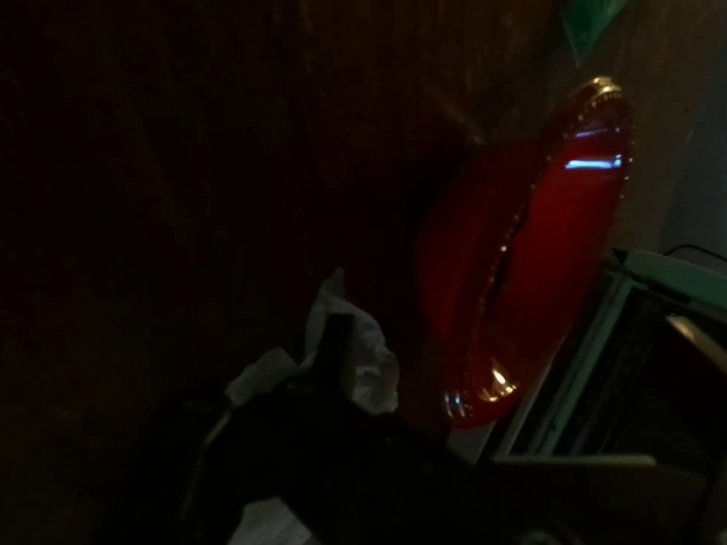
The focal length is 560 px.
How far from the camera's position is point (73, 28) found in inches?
3.85

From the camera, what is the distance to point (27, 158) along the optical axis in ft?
0.330

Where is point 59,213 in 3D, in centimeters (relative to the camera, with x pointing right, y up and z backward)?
(-5.7, 1.1, -10.9)

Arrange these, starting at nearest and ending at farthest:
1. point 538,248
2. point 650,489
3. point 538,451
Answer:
point 650,489
point 538,248
point 538,451

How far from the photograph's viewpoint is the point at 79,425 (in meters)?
0.131

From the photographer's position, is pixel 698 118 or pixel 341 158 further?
pixel 698 118

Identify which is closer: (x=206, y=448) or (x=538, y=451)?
(x=206, y=448)

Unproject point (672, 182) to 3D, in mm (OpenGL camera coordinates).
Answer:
(345, 101, -601)

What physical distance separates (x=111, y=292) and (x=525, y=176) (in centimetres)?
11.5

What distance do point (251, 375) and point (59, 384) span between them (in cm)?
5.4

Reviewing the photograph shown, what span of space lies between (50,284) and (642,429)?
0.516 m

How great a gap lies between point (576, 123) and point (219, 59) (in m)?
0.112

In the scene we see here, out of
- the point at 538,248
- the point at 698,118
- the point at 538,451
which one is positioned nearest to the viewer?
the point at 538,248

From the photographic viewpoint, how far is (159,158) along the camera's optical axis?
0.394ft

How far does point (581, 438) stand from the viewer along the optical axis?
1.612ft

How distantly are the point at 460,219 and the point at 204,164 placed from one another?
8.5 centimetres

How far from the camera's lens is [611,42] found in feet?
0.985

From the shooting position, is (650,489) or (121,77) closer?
(650,489)

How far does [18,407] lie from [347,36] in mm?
116

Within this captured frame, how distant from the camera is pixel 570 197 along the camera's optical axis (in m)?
0.254

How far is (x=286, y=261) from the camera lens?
0.165 m

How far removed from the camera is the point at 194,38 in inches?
4.54

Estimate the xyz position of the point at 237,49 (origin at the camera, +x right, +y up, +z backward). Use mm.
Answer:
(-27, 49, -124)
